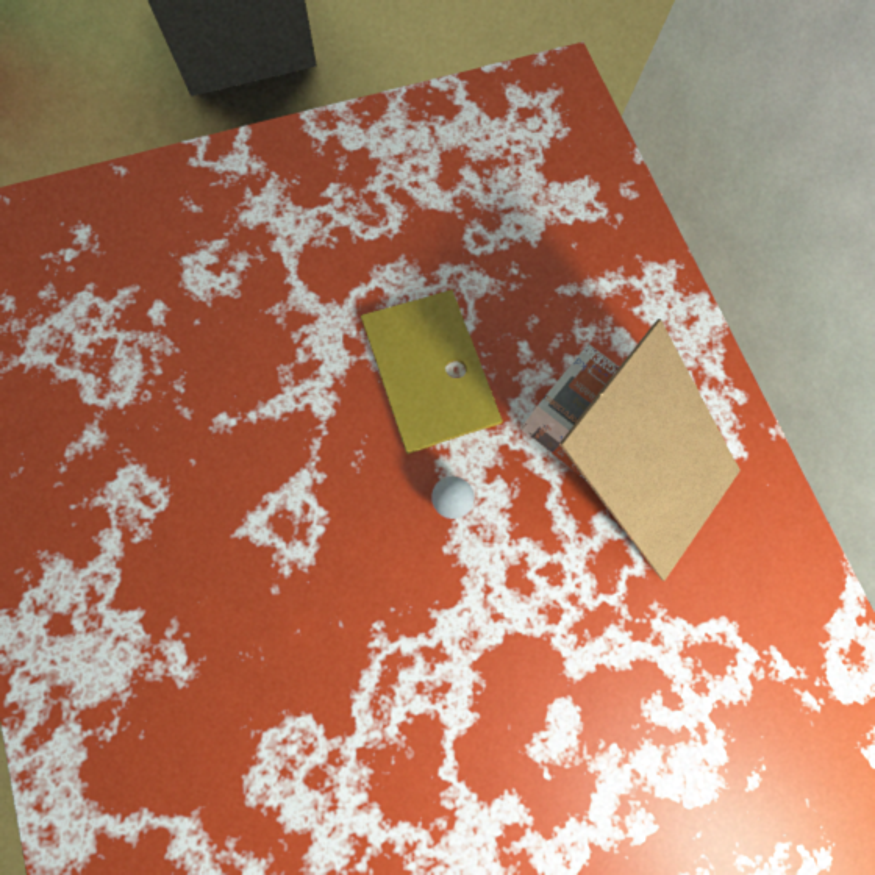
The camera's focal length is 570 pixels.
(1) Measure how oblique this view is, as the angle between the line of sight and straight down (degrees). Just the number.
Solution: 14
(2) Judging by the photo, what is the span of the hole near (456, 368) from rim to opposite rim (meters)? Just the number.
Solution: 0.023
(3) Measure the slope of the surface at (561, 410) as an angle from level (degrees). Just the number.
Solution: 1
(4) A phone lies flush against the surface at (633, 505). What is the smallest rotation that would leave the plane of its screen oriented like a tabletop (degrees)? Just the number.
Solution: 37
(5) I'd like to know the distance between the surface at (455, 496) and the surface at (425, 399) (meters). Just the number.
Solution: 0.118
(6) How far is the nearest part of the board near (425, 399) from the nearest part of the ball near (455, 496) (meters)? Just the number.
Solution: 0.042
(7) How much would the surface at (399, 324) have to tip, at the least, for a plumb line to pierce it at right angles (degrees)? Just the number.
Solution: 0
